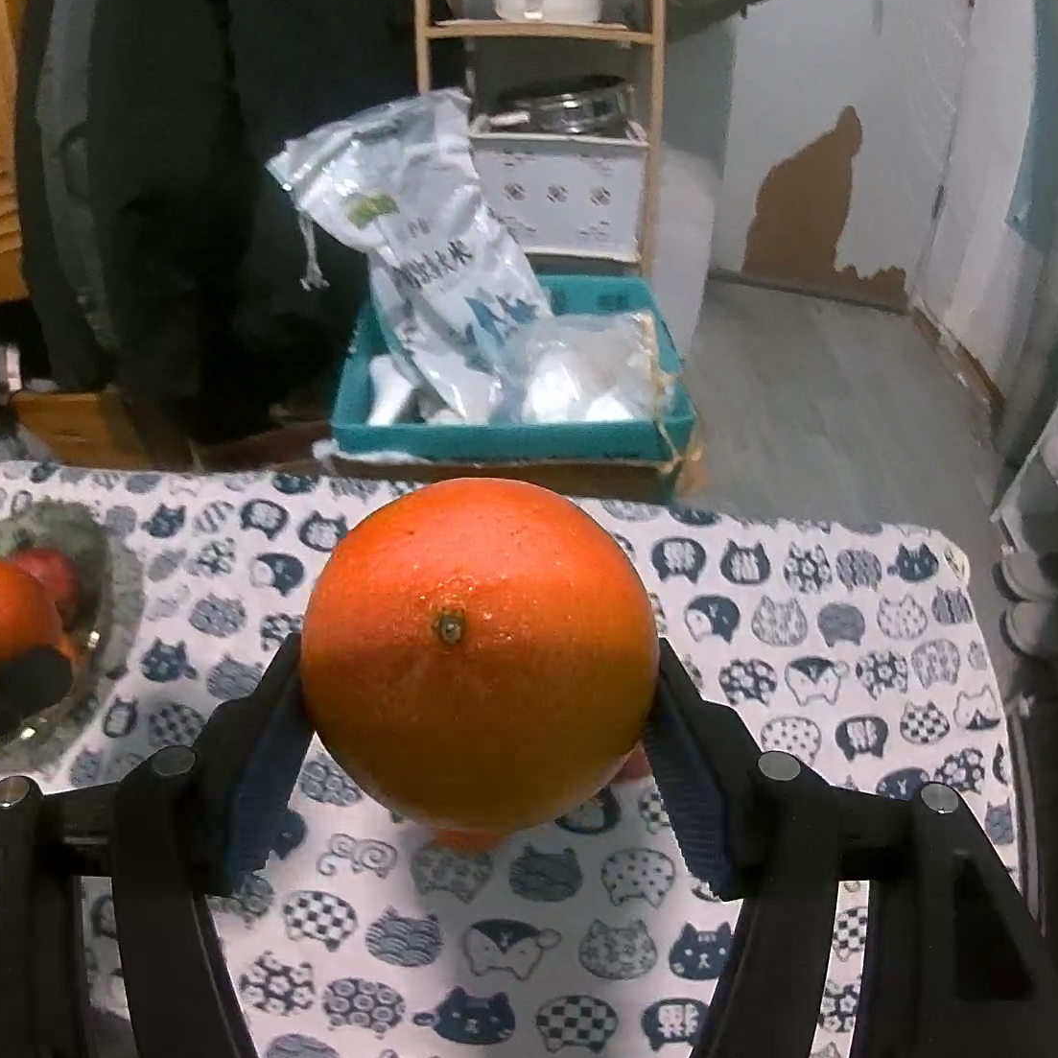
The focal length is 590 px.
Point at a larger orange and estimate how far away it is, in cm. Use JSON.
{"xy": [481, 650], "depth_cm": 8.8}
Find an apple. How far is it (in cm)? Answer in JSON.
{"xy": [55, 568], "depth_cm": 36.7}
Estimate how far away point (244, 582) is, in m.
0.395
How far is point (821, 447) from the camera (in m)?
1.028
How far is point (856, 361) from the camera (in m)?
1.232
